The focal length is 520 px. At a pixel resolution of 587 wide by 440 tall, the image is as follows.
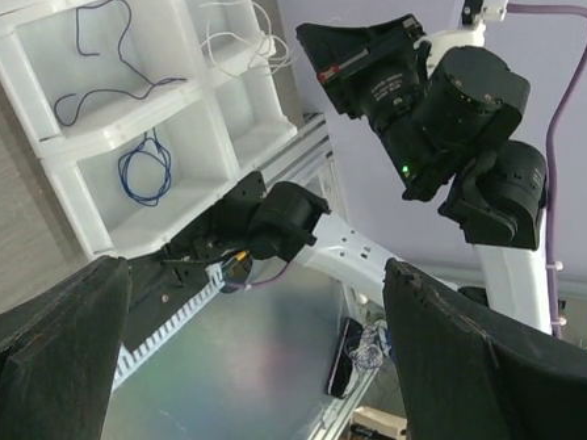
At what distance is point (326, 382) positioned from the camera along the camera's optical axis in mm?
964

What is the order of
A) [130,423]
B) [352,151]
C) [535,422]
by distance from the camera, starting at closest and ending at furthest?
[535,422] → [130,423] → [352,151]

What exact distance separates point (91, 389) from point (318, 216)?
504 millimetres

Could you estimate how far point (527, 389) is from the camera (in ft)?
0.23

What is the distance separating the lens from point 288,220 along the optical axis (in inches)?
23.17

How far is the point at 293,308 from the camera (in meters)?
0.86

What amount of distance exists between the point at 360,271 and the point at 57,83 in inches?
14.70

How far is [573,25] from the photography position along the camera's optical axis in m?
0.65

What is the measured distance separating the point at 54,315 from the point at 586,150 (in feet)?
2.53

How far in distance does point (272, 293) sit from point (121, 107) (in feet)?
1.33

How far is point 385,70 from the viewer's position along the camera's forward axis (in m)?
0.45

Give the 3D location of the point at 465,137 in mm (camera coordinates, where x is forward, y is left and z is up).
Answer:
(390, -128, 62)

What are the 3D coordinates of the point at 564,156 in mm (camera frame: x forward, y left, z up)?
(734, -378, 89)

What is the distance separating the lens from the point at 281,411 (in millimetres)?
845

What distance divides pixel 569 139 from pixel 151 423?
2.165 ft

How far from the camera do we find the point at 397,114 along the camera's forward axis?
43.4 centimetres

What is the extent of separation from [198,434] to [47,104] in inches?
18.41

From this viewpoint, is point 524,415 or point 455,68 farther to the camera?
point 455,68

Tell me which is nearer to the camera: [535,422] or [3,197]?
[535,422]

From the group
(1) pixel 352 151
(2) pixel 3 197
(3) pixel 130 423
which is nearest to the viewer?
(2) pixel 3 197

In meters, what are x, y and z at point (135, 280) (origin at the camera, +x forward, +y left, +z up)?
(0.578, 0.179, -0.068)

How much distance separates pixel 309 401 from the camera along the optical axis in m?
0.92

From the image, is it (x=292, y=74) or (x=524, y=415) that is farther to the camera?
(x=292, y=74)
